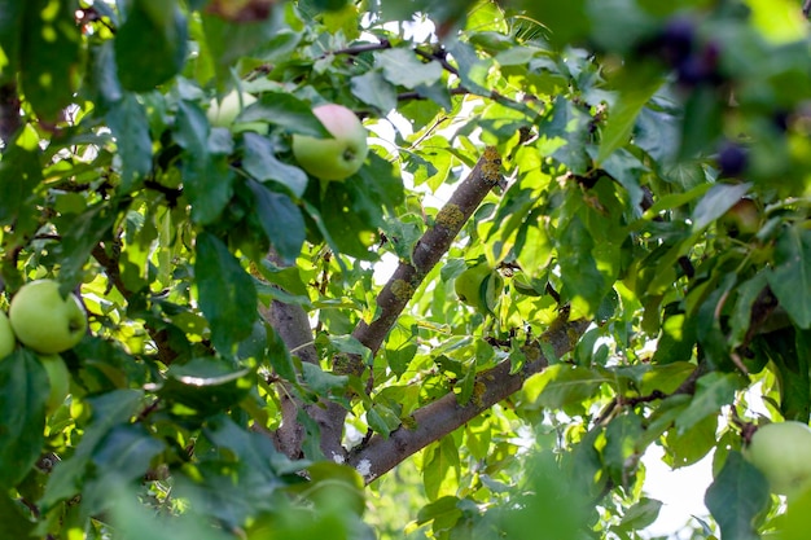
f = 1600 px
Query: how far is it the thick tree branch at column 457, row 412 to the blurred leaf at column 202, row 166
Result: Estimated: 3 feet.
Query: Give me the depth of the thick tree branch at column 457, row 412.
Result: Around 7 feet.
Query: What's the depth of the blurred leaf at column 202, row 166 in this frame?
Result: About 4 feet from the camera.
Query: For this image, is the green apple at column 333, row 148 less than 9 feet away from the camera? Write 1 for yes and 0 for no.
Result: 1
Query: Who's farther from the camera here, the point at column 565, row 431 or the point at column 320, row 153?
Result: I think the point at column 565, row 431.
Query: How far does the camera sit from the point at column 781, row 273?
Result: Roughly 5 feet from the viewpoint.
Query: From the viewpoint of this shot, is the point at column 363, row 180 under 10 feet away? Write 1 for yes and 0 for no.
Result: 1
